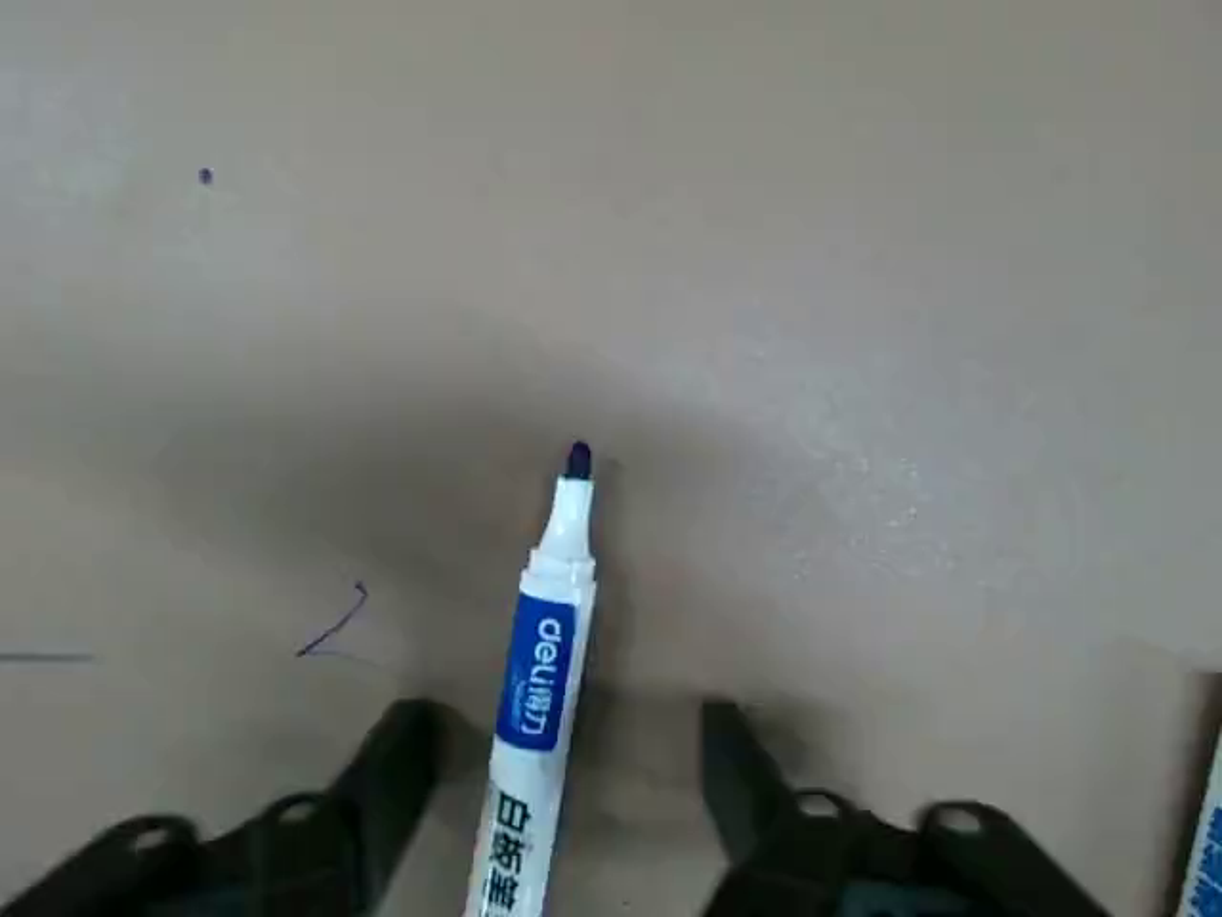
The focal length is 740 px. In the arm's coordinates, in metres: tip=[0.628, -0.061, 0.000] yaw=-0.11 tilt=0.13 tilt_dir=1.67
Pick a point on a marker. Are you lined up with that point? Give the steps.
Marker: at (539, 669)
Where the gripper would land: (573, 720)
Offset right in the picture ≈ -0.005 m
Offset up in the picture ≈ 0.016 m
Picture right, in the arm's axes = (cos(yaw), sin(yaw)) = (cos(-0.11), sin(-0.11)) = (0.994, -0.110)
Picture up, in the arm's axes = (-sin(yaw), cos(yaw)) = (0.110, 0.994)
Move = offset right × picture right + offset up × picture up = -0.005 × (0.994, -0.110) + 0.016 × (0.110, 0.994) = (-0.003, 0.016) m
New position = tip + move = (0.628, -0.061) + (-0.003, 0.016) = (0.625, -0.045) m
Length of the move = √((-0.003)² + 0.016²) = 0.016 m
Lined up (within 0.02 m)? 0.016 < 0.02, so yes
